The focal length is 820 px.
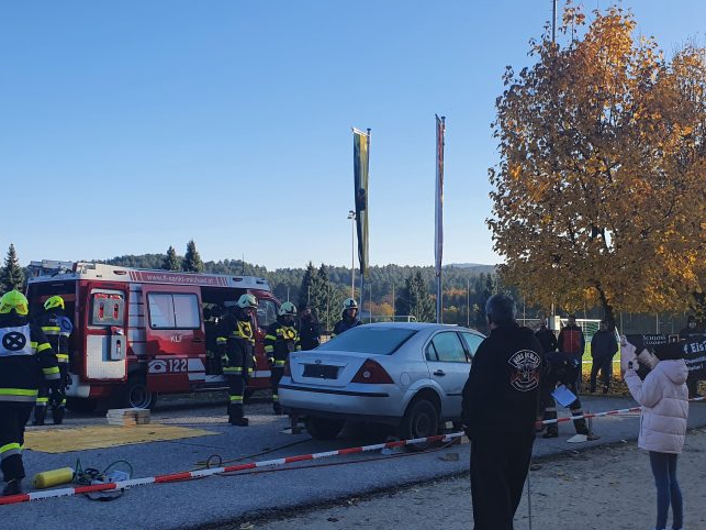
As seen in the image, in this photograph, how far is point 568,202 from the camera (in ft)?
62.5

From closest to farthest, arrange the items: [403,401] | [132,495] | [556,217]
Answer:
1. [132,495]
2. [403,401]
3. [556,217]

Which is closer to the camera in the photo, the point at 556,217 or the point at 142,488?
the point at 142,488

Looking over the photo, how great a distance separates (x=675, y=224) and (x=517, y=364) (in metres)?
15.4

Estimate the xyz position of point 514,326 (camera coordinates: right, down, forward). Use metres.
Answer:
(0.99, 0.37, 4.98)

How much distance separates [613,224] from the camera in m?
18.7

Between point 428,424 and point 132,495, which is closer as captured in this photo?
point 132,495

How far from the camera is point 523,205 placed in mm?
19661

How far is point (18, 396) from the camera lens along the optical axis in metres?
7.74

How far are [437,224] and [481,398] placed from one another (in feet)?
48.9

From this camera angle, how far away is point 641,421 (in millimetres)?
6645

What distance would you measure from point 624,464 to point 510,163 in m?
11.4

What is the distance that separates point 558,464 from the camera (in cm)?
964

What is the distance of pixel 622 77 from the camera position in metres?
19.6

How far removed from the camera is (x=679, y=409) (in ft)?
20.9

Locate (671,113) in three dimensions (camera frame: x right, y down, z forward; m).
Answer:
(7.74, -3.67, 19.56)

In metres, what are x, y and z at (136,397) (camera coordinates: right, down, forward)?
(-3.72, 2.28, 14.31)

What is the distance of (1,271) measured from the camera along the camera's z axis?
8110 centimetres

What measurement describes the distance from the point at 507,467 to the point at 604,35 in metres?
17.2

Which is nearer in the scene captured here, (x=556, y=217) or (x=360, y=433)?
(x=360, y=433)

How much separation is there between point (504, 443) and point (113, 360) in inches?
392

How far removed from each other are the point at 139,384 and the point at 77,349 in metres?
1.36

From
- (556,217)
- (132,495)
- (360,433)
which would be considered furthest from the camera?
(556,217)
